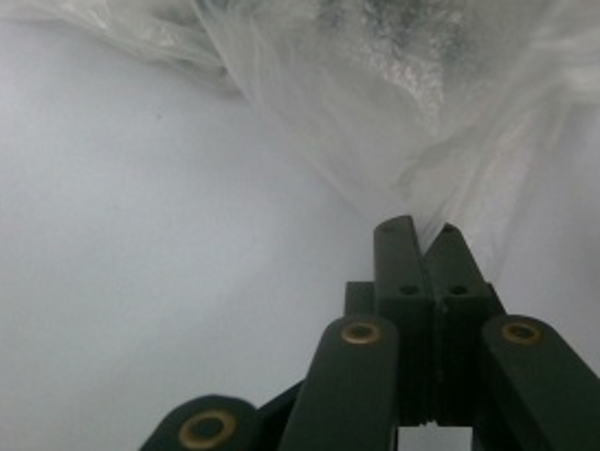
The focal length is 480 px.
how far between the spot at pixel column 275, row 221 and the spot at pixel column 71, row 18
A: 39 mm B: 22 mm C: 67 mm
C
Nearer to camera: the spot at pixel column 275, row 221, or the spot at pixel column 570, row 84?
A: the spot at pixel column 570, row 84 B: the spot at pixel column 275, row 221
B
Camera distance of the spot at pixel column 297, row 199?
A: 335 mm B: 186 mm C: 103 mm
C
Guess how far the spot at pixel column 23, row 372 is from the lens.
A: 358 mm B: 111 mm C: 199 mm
B
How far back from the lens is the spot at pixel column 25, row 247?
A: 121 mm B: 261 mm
A
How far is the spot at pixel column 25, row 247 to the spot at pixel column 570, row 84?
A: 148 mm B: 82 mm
A
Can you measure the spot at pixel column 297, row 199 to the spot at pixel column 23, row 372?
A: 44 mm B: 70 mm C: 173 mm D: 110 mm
B
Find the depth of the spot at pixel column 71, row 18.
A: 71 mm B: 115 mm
B
